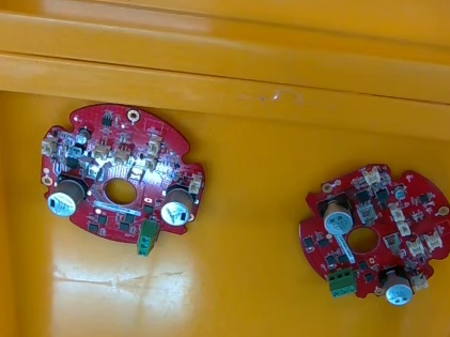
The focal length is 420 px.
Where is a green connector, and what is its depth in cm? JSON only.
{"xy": [149, 234], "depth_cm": 24.7}
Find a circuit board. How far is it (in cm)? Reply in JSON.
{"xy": [408, 223], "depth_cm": 24.8}
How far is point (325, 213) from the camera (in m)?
0.241
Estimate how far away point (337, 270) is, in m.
0.269
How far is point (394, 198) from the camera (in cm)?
24.4
